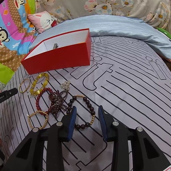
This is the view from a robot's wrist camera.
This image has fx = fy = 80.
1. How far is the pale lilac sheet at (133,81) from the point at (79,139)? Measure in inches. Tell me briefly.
About 6.2 in, straight-line.
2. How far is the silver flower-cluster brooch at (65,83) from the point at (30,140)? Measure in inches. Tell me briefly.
About 5.8 in, straight-line.
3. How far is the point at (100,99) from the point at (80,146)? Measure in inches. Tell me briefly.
About 3.6 in, straight-line.
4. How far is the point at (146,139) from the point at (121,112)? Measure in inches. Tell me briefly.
About 3.2 in, straight-line.
